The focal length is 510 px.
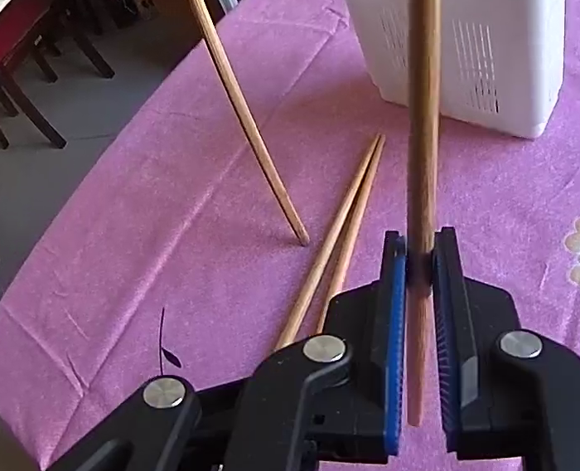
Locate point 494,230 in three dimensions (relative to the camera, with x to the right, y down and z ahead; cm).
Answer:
(12.2, 0.0, 29.2)

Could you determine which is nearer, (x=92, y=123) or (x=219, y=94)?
(x=219, y=94)

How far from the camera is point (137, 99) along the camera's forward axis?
1855mm

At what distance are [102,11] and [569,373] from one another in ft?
8.640

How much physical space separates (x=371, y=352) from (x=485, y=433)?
0.98 inches

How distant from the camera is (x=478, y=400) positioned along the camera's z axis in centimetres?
7.5

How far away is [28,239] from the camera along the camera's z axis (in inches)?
65.40

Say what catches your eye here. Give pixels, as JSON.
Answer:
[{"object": "chopstick", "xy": [224, 60]}]

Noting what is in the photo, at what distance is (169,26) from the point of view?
61.93 inches

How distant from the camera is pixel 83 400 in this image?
338mm

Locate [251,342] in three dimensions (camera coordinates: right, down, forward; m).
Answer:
(-0.026, 0.067, 0.317)

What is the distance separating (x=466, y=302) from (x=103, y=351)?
0.322m

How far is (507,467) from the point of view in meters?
0.222

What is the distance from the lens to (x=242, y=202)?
380mm

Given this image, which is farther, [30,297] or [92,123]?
[92,123]

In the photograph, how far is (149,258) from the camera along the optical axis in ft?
1.262

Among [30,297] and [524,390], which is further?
[30,297]

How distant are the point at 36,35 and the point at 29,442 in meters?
1.807
